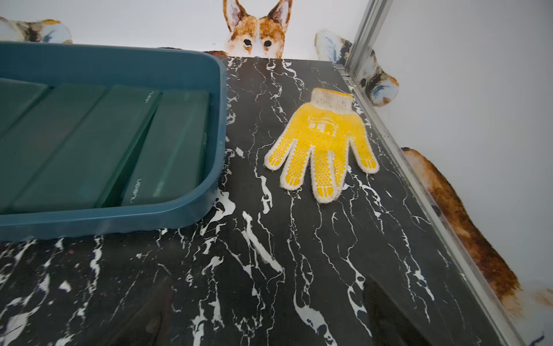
Tell me the along-axis distance from the gripper's tips to the yellow glove located at (321, 143). Answer: 0.222 meters
how far sideways is the yellow glove located at (321, 143) from the tool tip Answer: Right: 0.079 meters
